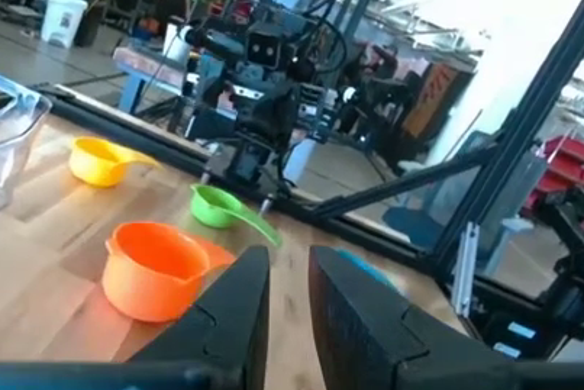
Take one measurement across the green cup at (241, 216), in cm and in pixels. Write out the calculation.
True size ≈ 10.9 cm
Opposite edges: (192, 200), (272, 227)
Size in pixels = sqrt((272 - 192)^2 + (227 - 200)^2) = 84 px
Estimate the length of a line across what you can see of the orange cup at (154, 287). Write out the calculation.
True size ≈ 8.9 cm
Opposite edges: (141, 320), (179, 229)
Size in pixels = sqrt((179 - 141)^2 + (320 - 229)^2) = 99 px
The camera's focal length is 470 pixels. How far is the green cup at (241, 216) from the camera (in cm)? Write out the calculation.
Depth = focal length * true size / size in pixels = 470 * 10.9 / 84 = 61.0 cm
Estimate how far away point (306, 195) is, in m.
0.888
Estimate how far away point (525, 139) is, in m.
0.715
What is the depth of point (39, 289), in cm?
37.1
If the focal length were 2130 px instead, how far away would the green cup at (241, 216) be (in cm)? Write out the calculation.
Depth = focal length * true size / size in pixels = 2130 * 10.9 / 84 = 276.4 cm
